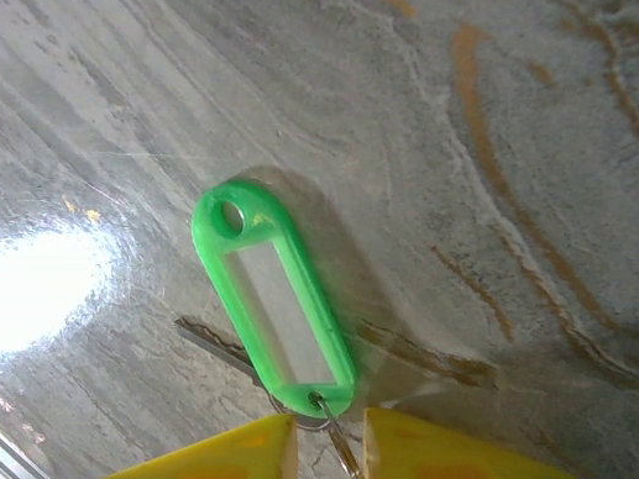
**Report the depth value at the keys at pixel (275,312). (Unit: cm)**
9.2

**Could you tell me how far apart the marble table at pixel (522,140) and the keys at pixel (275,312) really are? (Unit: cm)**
5.4

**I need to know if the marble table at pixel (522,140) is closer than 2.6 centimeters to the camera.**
no

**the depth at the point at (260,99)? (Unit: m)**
0.073

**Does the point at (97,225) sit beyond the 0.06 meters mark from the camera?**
yes

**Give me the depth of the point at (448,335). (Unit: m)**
0.076

